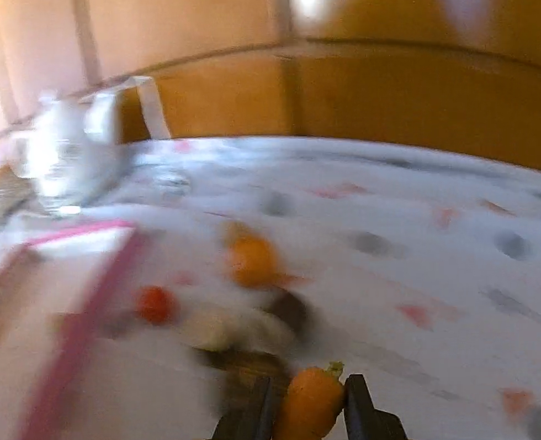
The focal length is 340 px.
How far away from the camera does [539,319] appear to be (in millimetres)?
186

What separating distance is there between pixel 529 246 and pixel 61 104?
0.62 meters

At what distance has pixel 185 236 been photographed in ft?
1.06

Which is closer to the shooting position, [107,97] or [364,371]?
[364,371]

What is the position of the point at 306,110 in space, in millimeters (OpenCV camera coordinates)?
(45, -151, 448)

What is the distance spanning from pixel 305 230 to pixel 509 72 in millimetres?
318

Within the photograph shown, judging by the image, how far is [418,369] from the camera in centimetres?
17.5

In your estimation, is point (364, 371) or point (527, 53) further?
point (527, 53)

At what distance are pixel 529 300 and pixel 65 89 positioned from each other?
80.0cm

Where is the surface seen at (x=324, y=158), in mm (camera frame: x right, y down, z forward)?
(68, -80, 433)

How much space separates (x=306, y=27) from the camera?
0.39 meters

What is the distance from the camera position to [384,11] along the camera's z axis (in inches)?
13.33

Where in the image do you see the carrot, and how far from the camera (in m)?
(305, 419), 0.093 m

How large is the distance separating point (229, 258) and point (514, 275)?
23.4 cm

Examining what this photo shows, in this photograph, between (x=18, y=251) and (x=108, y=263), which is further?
(x=18, y=251)

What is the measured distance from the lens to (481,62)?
12.64 inches

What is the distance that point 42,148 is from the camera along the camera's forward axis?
0.42 meters

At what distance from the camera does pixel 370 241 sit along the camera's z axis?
28.5 centimetres
